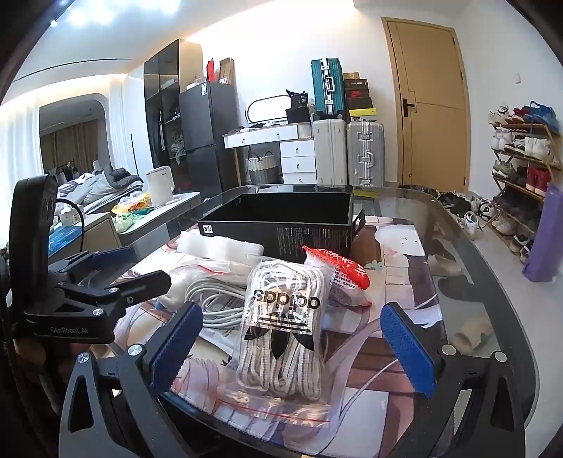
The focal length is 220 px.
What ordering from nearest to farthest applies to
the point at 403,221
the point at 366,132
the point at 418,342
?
the point at 418,342
the point at 403,221
the point at 366,132

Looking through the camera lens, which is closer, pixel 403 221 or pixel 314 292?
pixel 314 292

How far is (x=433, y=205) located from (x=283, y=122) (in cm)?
196.4

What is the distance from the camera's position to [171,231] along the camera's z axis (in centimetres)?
42.5

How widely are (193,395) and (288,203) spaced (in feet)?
0.86

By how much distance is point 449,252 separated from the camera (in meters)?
0.25

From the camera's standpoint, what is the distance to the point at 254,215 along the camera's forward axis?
1.072ft

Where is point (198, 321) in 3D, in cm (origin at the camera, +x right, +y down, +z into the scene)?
(-4.7, 3.9, 9.8)

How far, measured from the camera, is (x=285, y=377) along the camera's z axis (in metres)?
0.11

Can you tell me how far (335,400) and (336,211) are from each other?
0.23 meters

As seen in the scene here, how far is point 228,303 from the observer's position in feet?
0.58

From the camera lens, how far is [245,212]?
32.4cm

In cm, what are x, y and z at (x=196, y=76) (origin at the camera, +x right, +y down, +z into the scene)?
(-120.1, -214.4, 192.2)

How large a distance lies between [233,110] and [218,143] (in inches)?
19.61

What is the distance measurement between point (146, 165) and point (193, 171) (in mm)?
1087

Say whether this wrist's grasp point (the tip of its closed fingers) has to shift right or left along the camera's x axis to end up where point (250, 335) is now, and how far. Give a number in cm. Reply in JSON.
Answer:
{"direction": "left", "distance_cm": 2.7}

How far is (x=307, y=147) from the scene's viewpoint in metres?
1.83

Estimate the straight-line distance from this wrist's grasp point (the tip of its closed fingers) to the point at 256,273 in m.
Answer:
0.04

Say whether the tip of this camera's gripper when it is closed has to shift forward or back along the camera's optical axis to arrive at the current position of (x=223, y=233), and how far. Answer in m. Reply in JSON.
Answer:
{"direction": "forward", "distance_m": 0.094}

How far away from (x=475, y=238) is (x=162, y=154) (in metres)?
3.51

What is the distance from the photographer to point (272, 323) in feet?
0.42

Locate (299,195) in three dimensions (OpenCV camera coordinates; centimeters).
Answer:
(1.2, -7.0, 29.6)

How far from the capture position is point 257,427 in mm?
98

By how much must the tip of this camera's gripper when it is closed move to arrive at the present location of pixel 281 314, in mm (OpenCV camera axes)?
(-7, 7, 1)

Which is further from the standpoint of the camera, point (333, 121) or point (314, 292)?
point (333, 121)

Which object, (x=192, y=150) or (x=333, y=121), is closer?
(x=333, y=121)

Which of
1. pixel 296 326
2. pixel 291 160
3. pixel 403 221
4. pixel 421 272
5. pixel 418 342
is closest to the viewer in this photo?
pixel 418 342
